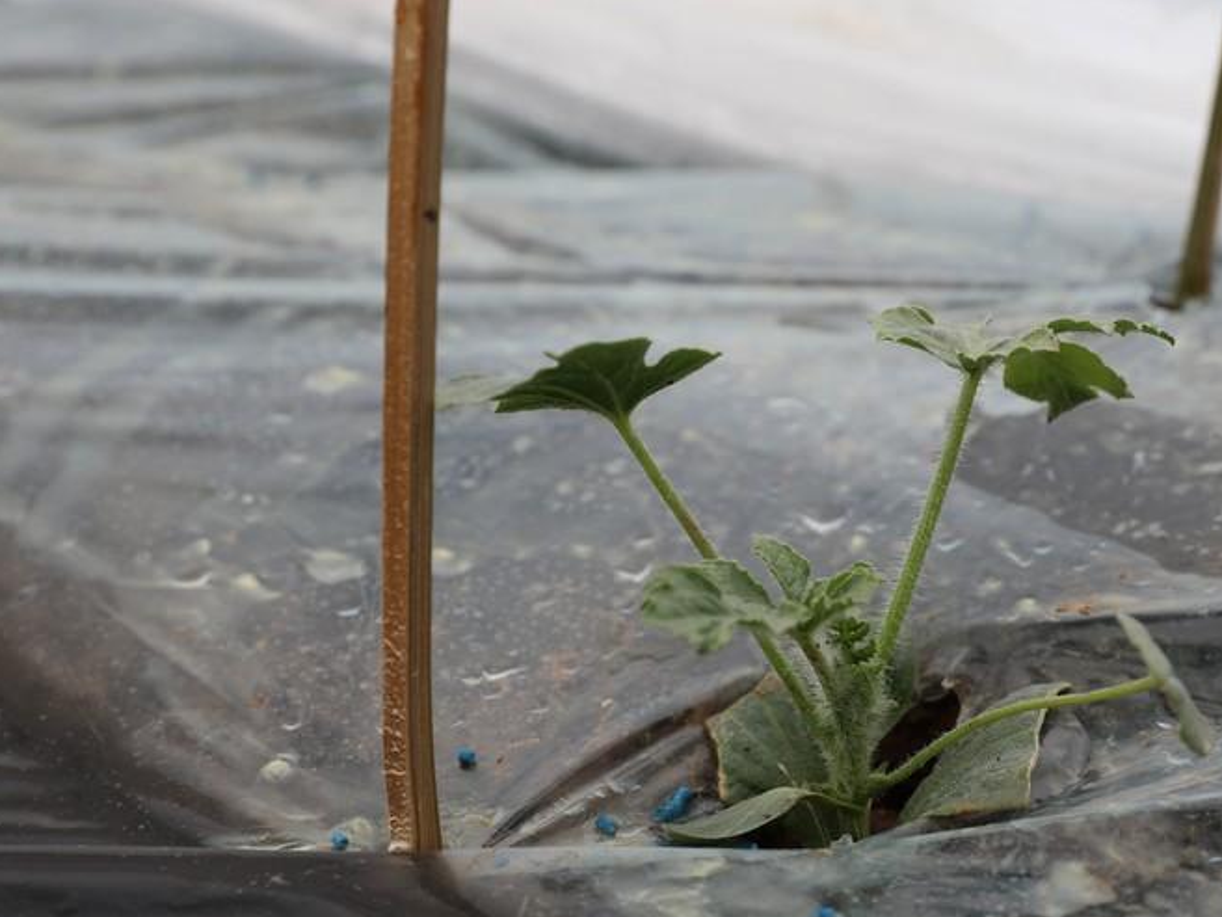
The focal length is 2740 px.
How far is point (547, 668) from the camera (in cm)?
65.2
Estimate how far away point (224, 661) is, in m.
0.657
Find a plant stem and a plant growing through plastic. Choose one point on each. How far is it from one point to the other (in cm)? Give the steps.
Plant stem: pixel (715, 555), depth ≈ 56.1 cm
Plant growing through plastic: pixel (834, 618), depth ≈ 55.6 cm
Offset across the image ≈ 2.8 cm
Depth offset = 56.1 - 55.6 = 0.5 cm
Distance = √(offset across the image² + depth offset²) = √(2.8² + 0.5²) = 2.8 cm
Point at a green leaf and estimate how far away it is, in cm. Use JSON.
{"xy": [1023, 354], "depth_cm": 57.6}
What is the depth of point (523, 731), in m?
0.633
